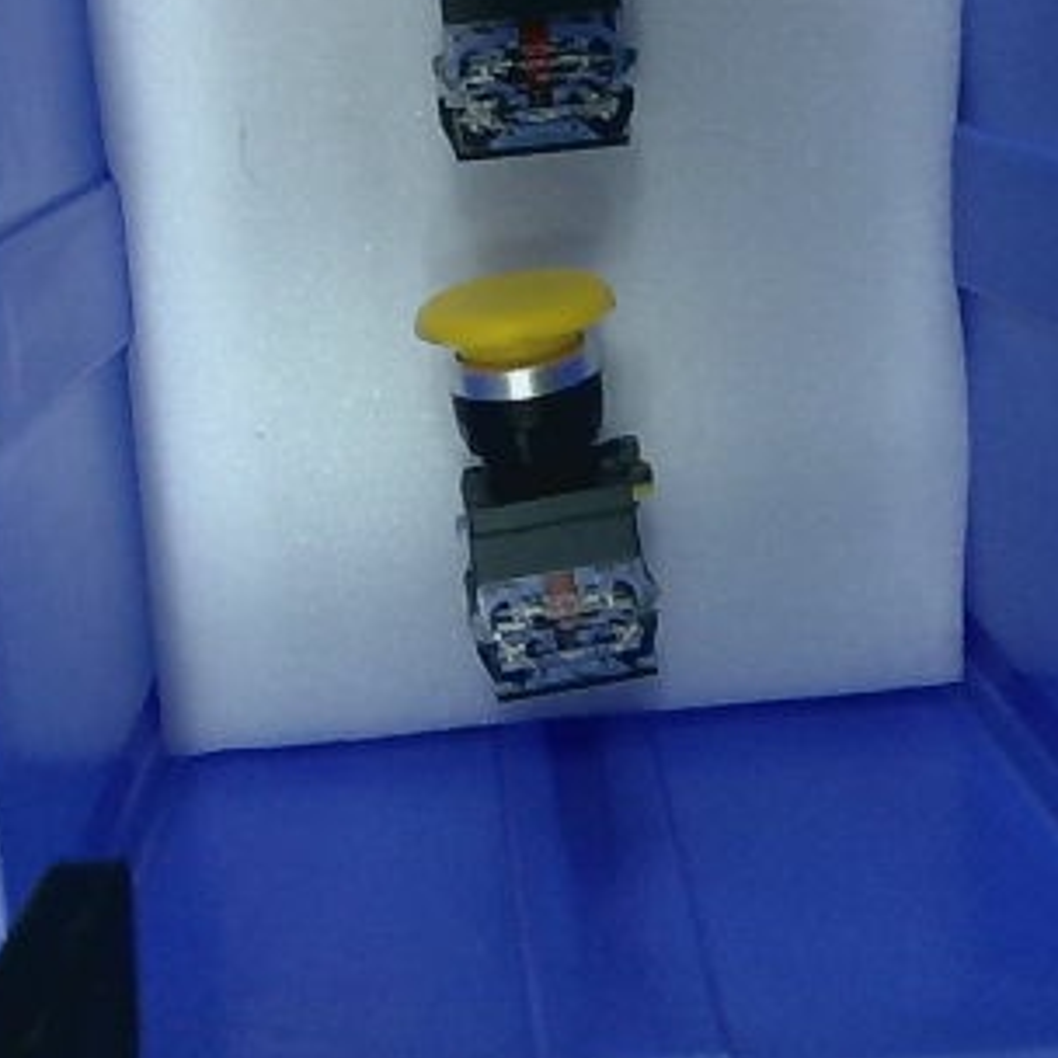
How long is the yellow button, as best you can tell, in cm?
3.6 centimetres.
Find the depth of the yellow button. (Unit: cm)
29.8 centimetres.
